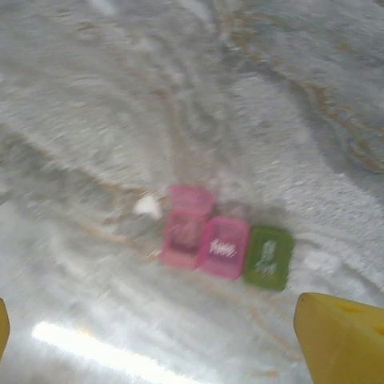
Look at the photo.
Q1. Do you know how far the fingertips are from the containers near (223, 244) (meters)?
A1. 0.131

